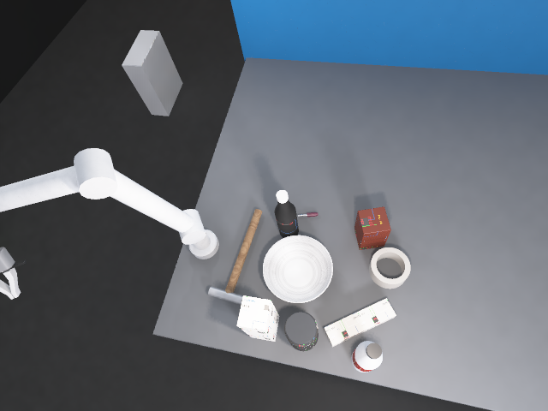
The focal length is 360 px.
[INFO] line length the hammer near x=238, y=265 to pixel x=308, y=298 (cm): 23
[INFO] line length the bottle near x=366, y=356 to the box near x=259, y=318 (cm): 24
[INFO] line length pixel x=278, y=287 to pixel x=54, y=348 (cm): 164
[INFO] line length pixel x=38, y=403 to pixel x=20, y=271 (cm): 79
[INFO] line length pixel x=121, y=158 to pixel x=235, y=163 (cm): 159
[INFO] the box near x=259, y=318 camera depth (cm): 83
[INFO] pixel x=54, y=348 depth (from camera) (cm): 199
